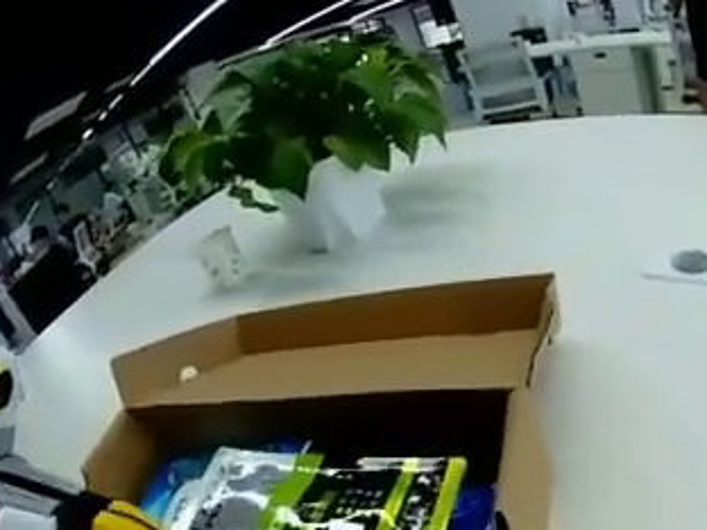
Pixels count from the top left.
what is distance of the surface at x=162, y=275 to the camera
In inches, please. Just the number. 41
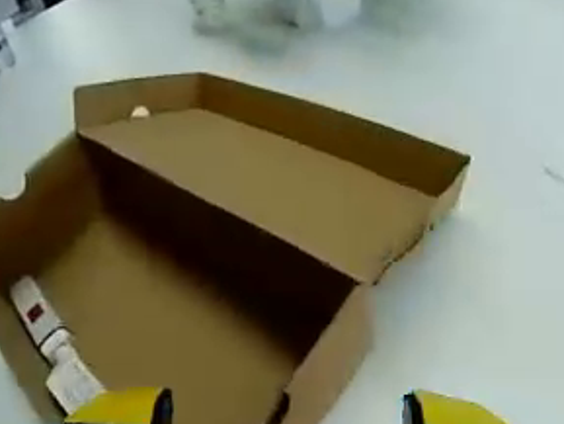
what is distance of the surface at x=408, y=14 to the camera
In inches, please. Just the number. 23
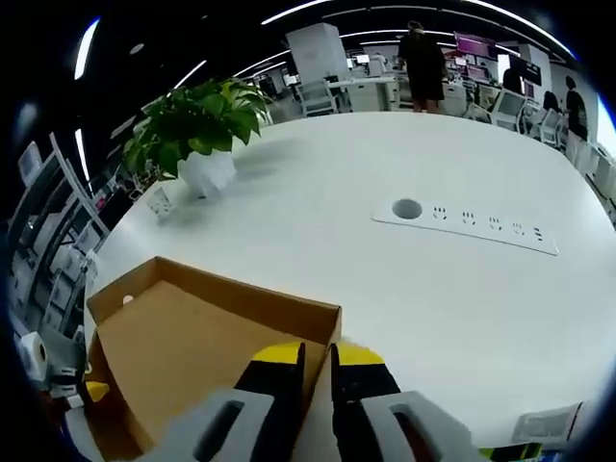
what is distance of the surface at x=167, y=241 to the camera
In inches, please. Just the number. 15
